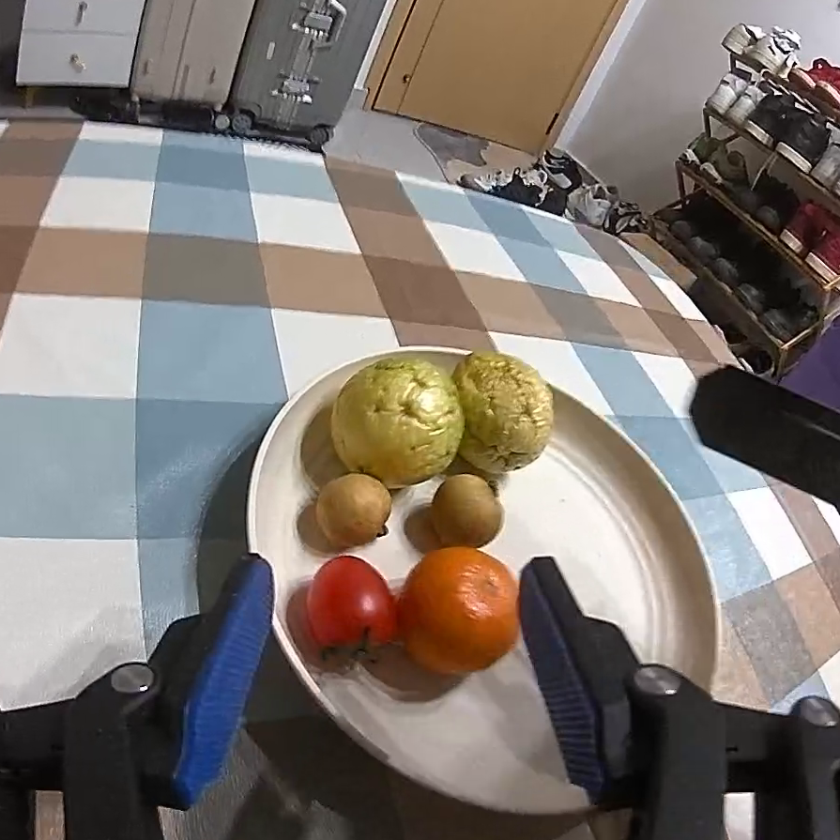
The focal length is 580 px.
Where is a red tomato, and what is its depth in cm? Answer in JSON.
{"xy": [350, 602], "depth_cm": 15.8}
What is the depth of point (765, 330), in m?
1.378
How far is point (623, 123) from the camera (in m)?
2.132
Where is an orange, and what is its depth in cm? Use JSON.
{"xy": [459, 602], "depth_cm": 16.2}
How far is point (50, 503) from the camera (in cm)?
17.1
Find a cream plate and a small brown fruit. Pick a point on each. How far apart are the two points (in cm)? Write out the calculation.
Cream plate: at (589, 504), depth ~ 26.1 cm
Small brown fruit: at (465, 509), depth ~ 20.2 cm
Offset across the image ~ 6.8 cm
Depth offset = 26.1 - 20.2 = 5.9 cm
Distance = sqrt(offset across the image**2 + depth offset**2) = sqrt(6.8**2 + 5.9**2) = 9.0 cm
